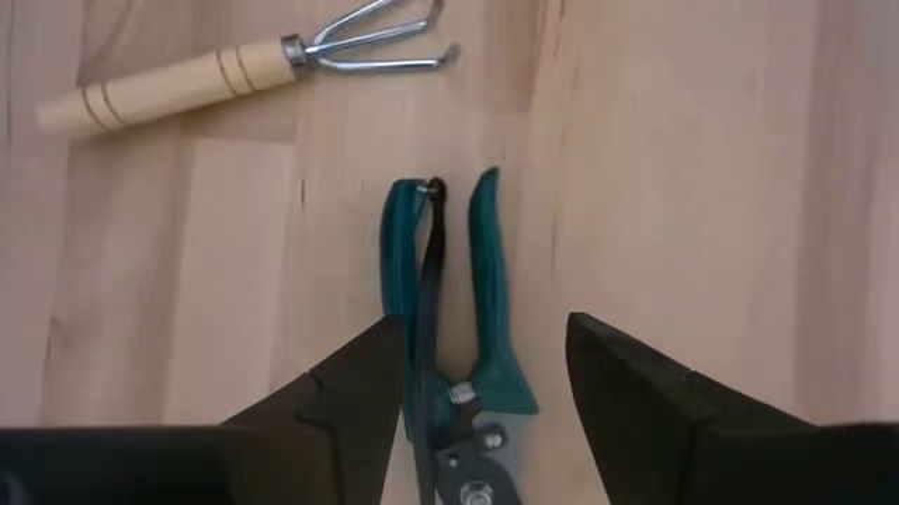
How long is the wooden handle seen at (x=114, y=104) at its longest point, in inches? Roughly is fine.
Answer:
around 4 inches
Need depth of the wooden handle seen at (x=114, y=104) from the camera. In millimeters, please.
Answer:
164 millimeters, roughly.
